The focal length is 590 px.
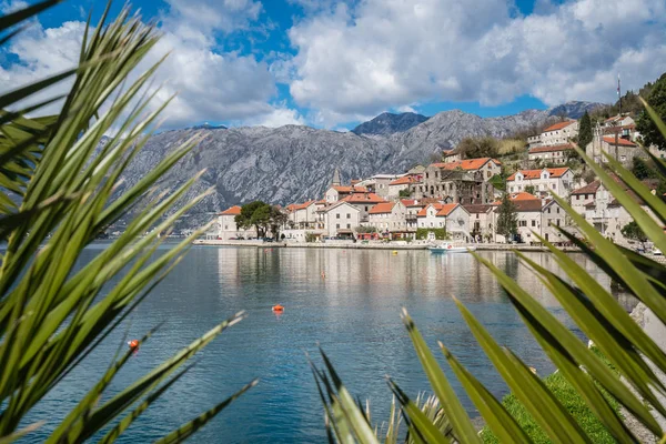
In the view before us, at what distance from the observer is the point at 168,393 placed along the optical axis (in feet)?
57.4

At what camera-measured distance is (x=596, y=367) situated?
33.0 inches

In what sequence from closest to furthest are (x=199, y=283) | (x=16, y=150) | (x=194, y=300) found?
(x=16, y=150) < (x=194, y=300) < (x=199, y=283)

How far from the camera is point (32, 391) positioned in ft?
2.62

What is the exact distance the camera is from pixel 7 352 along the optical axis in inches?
29.0

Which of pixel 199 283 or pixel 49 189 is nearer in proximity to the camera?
pixel 49 189

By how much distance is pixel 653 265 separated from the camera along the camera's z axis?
3.29 ft

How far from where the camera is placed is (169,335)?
25922mm

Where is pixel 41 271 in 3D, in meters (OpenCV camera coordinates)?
(-0.38, 0.07, 0.77)

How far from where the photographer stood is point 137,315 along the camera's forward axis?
3181 cm

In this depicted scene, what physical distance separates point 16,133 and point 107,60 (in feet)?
1.72

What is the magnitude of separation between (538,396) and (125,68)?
81 centimetres

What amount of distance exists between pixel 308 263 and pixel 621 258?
69.6 m

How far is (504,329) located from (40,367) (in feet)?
91.1

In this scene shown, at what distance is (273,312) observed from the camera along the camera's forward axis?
32438 mm

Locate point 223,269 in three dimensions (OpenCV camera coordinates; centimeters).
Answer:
(-1183, 510, 6341)

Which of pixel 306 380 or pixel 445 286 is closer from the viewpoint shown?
pixel 306 380

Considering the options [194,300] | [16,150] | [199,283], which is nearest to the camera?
[16,150]

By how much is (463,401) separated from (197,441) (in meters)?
7.00

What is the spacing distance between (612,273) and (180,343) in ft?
80.0

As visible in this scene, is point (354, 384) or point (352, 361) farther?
point (352, 361)

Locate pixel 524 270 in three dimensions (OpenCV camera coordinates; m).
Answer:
(18.93, 4.77, 57.94)

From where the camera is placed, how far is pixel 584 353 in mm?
854
